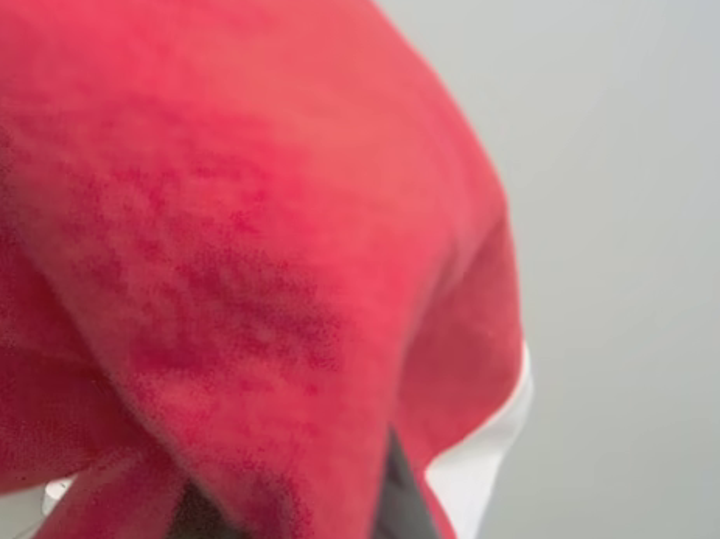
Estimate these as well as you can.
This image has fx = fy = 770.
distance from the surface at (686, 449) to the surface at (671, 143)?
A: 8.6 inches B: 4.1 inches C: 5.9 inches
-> A
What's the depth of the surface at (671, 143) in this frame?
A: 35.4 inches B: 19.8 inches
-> B
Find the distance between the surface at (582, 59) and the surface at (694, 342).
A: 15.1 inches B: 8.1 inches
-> B
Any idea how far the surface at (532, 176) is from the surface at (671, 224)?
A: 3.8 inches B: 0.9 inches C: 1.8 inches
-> A
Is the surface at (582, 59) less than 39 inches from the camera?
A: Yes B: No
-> A
